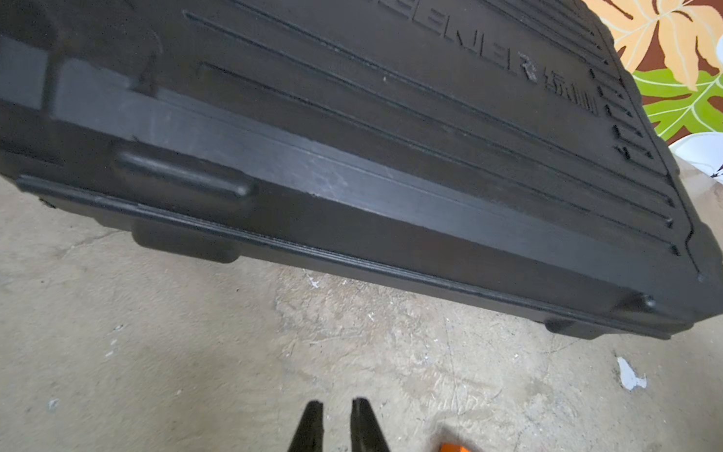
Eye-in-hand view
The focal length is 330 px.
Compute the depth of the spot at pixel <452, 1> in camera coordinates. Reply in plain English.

Maybe 7.9 inches.

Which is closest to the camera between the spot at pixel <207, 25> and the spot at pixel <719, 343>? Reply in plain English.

The spot at pixel <207, 25> is in front.

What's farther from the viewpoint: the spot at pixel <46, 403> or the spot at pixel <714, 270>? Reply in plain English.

The more distant is the spot at pixel <714, 270>.

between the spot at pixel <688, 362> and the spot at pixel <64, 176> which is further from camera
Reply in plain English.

The spot at pixel <688, 362> lies farther out.

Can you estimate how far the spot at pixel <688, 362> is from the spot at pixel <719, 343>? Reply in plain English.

Somewhere around 2.8 inches.

